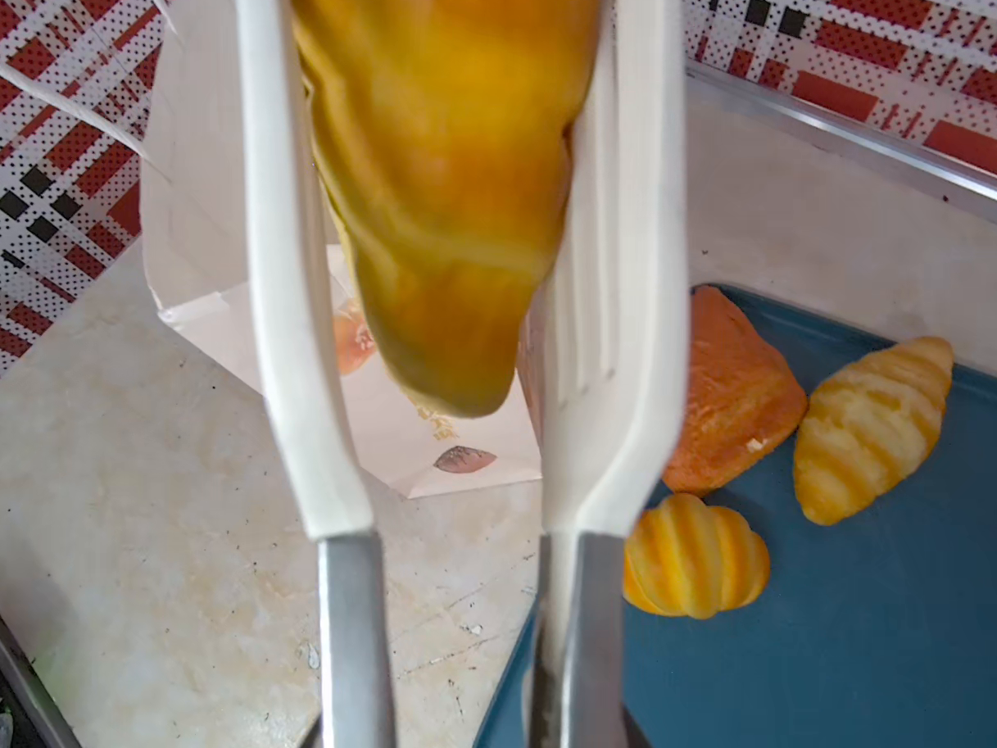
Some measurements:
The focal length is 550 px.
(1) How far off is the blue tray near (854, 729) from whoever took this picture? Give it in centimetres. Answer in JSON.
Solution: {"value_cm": 31}
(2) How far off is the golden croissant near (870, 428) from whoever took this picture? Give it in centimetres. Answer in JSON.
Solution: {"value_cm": 33}
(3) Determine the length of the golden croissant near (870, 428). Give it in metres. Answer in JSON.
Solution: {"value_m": 0.12}
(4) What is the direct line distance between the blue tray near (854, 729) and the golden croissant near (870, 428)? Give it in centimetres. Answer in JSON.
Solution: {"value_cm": 16}
